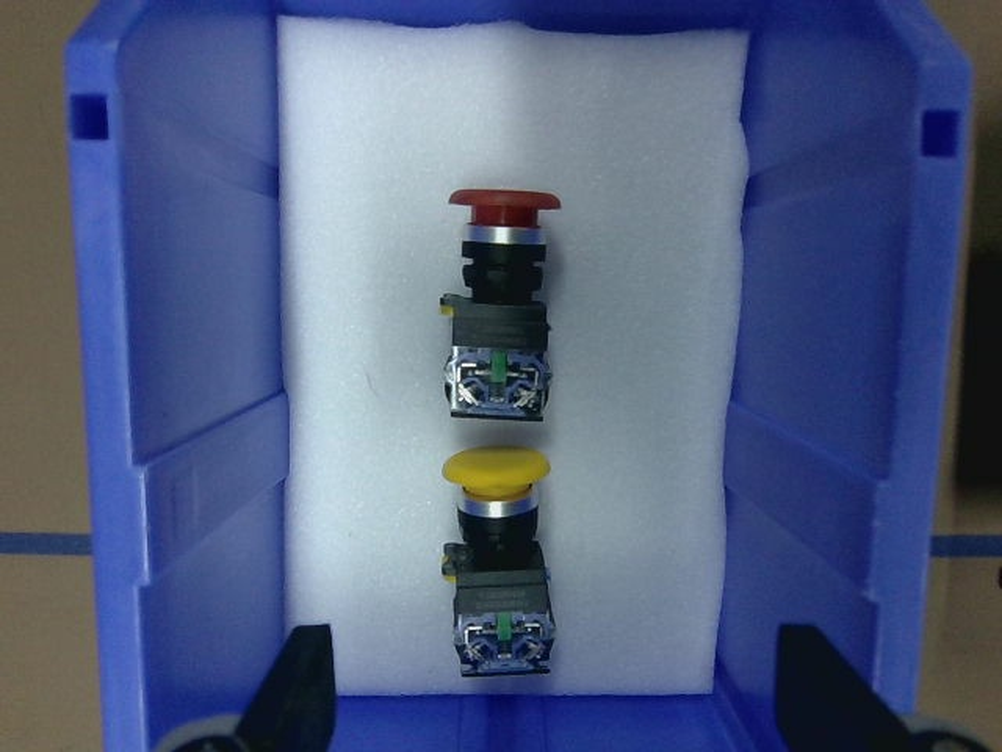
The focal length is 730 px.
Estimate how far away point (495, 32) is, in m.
0.26
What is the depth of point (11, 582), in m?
0.32
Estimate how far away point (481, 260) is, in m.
0.24
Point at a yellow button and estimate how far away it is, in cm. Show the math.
Location: (498, 473)
Opposite edges: (443, 473), (547, 473)
Apparent size = 547 - 443 = 104 px
True size ≈ 3.7 cm
Depth = focal length × true size / apparent size = 730 × 3.7 / 104 = 26.0 cm
